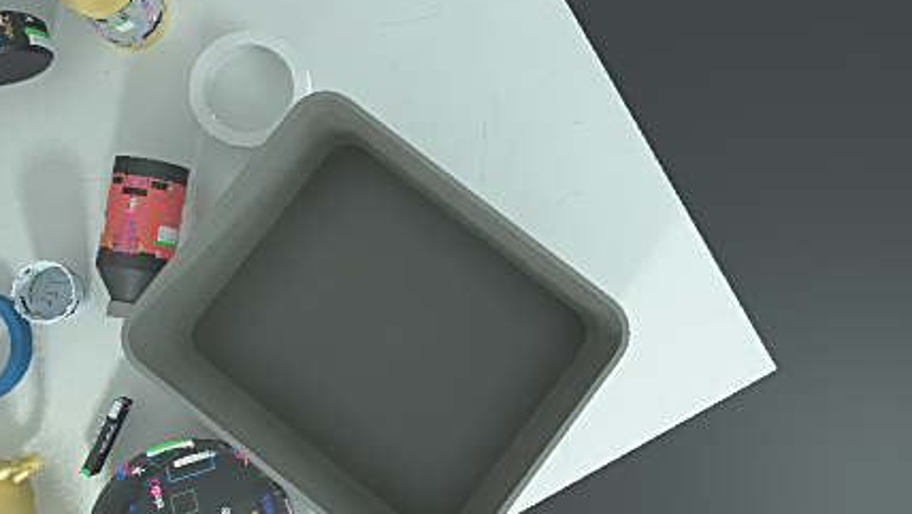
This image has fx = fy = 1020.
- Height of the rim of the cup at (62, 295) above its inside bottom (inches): 2.1
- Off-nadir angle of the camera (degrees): 4
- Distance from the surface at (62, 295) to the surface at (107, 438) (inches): 5.0
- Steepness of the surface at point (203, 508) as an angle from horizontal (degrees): 0
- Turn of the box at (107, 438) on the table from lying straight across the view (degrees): 66
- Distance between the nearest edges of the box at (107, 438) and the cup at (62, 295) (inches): 3.0
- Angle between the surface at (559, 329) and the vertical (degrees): 90
